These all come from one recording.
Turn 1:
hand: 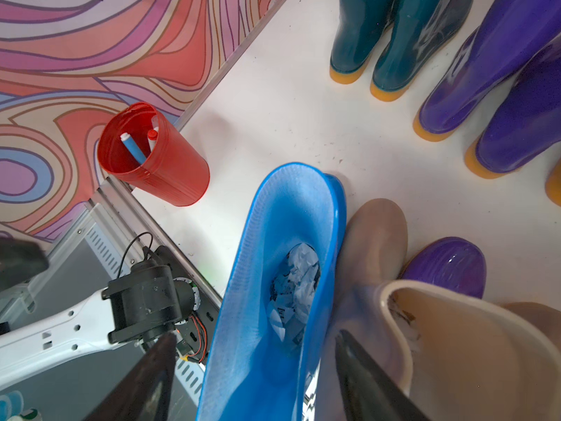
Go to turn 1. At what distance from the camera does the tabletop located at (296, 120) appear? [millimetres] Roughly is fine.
The camera is 447 millimetres from the tabletop located at (296, 120).
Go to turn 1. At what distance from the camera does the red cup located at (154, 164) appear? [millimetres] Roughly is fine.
Roughly 303 millimetres from the viewpoint.
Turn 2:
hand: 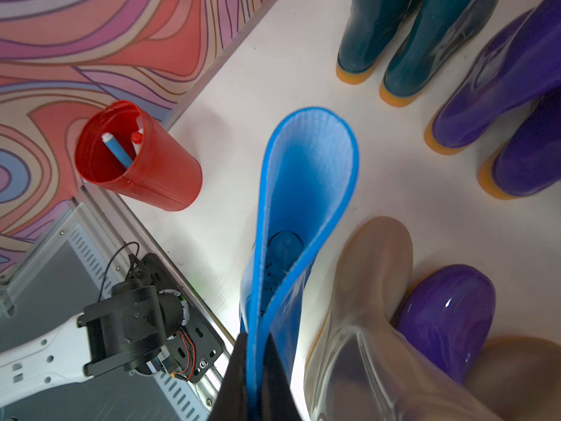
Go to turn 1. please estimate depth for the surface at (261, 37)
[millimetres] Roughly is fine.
It's about 504 millimetres away.
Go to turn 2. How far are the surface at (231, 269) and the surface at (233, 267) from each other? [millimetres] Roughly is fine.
4 millimetres or so.
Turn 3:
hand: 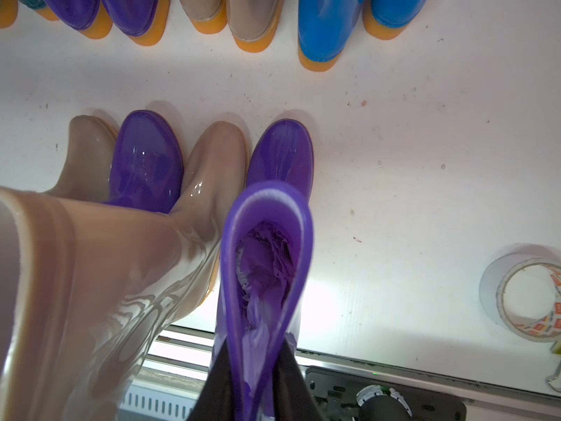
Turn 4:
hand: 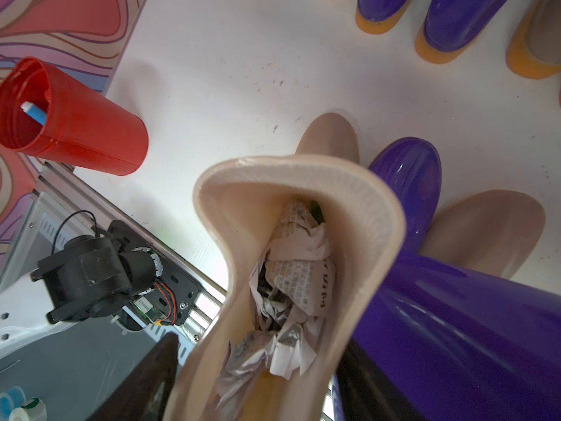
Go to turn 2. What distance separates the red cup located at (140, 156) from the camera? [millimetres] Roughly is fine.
I'd estimate 261 millimetres.
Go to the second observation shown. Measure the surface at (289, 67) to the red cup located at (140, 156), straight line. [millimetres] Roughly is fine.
Somewhere around 308 millimetres.
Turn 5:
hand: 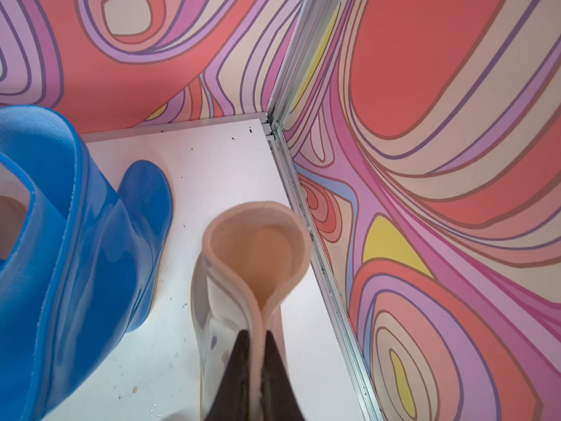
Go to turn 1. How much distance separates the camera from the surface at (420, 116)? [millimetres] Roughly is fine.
It's roughly 382 millimetres from the lens.
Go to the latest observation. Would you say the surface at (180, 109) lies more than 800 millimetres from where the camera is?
no
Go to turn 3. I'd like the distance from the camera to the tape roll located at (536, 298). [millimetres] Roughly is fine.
The camera is 327 millimetres from the tape roll located at (536, 298).
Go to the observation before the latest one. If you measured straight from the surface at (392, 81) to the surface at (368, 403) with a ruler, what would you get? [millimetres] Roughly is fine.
Looks like 354 millimetres.
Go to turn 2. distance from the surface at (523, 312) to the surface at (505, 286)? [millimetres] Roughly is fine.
Roughly 30 millimetres in a straight line.
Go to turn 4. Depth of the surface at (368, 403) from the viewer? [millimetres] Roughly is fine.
Roughly 70 millimetres.
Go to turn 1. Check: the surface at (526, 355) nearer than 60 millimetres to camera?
no
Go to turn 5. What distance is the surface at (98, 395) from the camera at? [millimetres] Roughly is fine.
Somewhere near 293 millimetres.
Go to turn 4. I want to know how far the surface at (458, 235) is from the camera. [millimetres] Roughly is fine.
It's roughly 271 millimetres from the lens.
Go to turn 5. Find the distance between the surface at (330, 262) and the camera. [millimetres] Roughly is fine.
Estimated at 501 millimetres.
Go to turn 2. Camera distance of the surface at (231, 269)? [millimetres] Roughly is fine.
Depth: 376 millimetres.
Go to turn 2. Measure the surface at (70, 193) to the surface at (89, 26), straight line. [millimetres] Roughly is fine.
Best guess: 288 millimetres.
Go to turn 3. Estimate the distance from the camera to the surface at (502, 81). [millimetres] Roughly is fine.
326 millimetres.
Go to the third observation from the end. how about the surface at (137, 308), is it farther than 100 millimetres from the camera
yes
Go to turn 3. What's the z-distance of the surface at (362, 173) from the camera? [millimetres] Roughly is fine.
It's roughly 333 millimetres from the lens.
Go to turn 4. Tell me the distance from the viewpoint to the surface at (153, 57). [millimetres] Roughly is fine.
It's about 395 millimetres away.
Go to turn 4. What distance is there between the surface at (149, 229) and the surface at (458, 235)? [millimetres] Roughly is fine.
Straight line: 426 millimetres.
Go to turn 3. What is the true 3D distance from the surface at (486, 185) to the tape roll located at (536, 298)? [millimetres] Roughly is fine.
They're about 143 millimetres apart.
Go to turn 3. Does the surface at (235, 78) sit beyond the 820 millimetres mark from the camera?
no
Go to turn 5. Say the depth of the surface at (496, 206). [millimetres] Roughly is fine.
Estimated at 217 millimetres.
